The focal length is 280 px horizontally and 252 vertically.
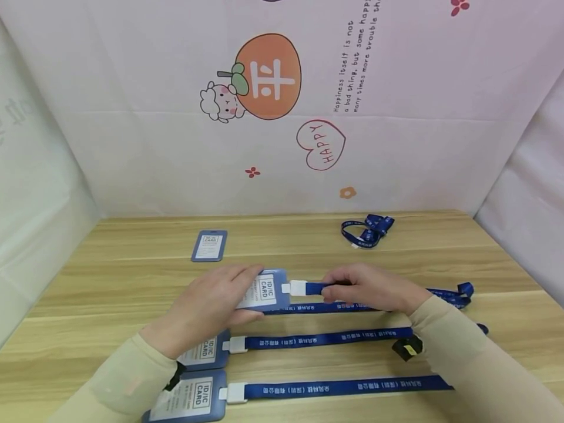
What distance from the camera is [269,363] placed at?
0.440 meters

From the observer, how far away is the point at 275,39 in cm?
47.9

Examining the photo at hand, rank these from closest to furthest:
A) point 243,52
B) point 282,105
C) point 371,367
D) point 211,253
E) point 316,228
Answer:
point 371,367, point 243,52, point 282,105, point 211,253, point 316,228

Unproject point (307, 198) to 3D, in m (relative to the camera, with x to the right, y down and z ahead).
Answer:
(0.067, -0.038, 0.739)

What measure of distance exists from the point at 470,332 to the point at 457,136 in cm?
50.3

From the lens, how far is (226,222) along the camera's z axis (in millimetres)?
737

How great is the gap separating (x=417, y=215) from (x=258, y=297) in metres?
0.553

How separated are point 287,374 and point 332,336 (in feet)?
0.337

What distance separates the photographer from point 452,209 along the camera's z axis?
799 millimetres

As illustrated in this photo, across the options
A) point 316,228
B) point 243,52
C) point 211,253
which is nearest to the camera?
point 243,52

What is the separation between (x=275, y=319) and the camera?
0.499 m

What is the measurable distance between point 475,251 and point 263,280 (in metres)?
0.550

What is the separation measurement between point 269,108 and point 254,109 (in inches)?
1.16

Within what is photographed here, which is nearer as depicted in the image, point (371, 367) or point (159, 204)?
point (371, 367)

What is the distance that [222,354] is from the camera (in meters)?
0.453

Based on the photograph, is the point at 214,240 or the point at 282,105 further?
the point at 214,240

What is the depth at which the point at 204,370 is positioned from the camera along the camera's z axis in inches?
17.16

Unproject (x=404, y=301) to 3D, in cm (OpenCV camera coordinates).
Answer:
(16.1, 13.1, 36.2)

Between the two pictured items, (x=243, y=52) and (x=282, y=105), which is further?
(x=282, y=105)

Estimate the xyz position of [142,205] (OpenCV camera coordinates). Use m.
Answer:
(-0.350, -0.017, 0.711)

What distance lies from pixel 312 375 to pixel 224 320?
0.179 m

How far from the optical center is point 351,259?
63.6 cm

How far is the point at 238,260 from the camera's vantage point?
25.10 inches
